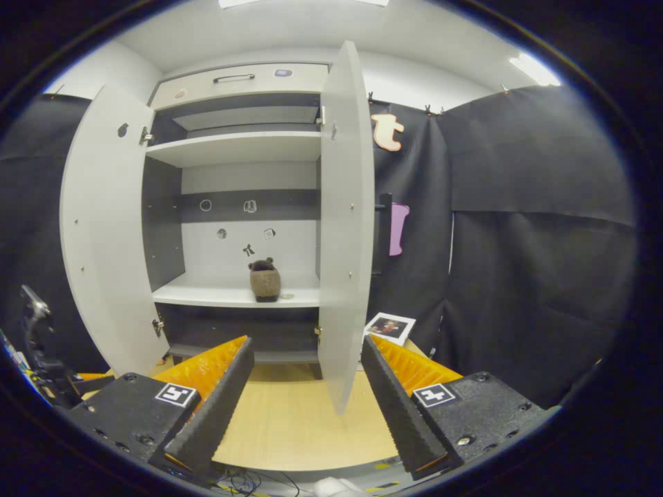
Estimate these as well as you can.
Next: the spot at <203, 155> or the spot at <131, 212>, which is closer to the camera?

Comparing how far the spot at <203, 155> and the spot at <131, 212> are from the camera, the nearer is the spot at <131, 212>.

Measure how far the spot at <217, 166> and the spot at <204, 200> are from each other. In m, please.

The 3D distance between the spot at <217, 166> and the spot at <204, 200> comes to 0.149 metres.

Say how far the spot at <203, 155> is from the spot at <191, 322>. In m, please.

The estimated distance from the spot at <191, 322> to the spot at <203, 155> is 0.648 metres.

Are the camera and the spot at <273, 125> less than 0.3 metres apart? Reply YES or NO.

NO

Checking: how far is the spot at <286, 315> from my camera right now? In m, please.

The range from the camera to the spot at <286, 315> is 0.782 metres.

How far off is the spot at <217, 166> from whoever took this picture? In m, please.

Measured from the camera, the spot at <217, 166> is 0.655 metres away.

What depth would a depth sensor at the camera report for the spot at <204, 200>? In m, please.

The distance between the lens and the spot at <204, 200> is 0.666 metres.

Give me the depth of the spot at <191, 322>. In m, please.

Judging by eye, the spot at <191, 322> is 0.640 metres from the camera.

